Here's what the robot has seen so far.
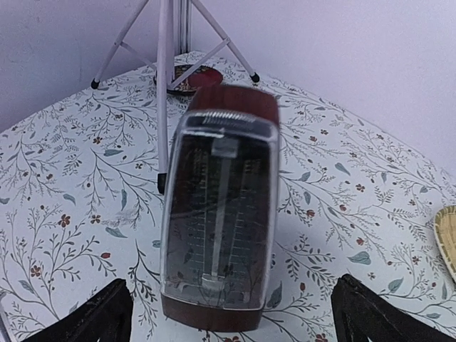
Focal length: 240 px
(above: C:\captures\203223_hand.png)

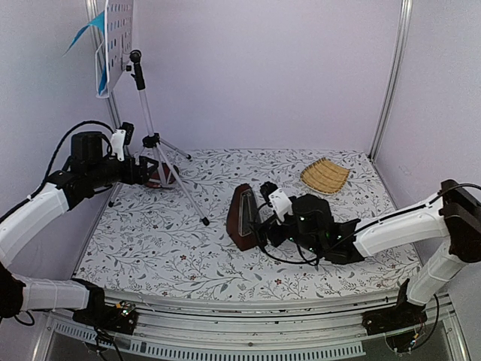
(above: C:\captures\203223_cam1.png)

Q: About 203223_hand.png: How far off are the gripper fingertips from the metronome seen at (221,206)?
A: approx. 3.8 cm
